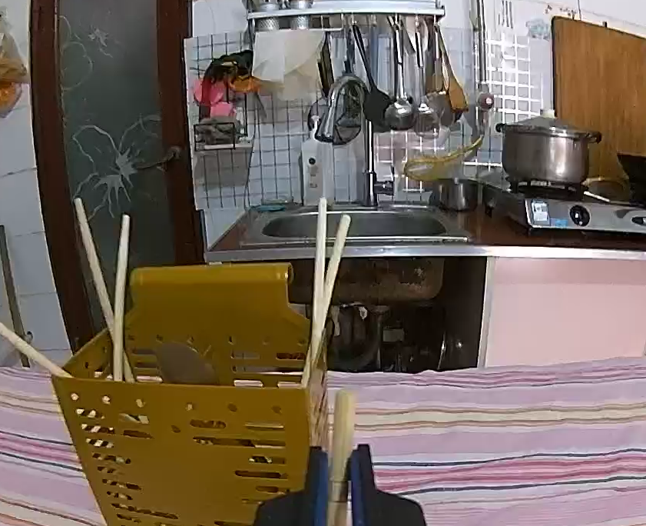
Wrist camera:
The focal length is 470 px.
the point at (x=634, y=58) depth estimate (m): 1.34
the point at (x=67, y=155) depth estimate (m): 1.55
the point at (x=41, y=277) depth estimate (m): 1.67
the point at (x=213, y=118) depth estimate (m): 1.36
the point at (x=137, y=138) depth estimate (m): 1.53
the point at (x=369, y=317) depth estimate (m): 1.37
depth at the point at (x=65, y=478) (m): 0.31
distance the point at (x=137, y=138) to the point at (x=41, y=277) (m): 0.69
